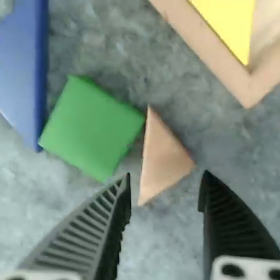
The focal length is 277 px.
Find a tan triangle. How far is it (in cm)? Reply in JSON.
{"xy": [161, 156], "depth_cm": 12.3}
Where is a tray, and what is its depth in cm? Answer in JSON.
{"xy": [271, 67], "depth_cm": 11.0}
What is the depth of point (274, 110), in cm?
12.3
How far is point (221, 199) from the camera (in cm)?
10.8
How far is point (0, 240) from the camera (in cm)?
15.4
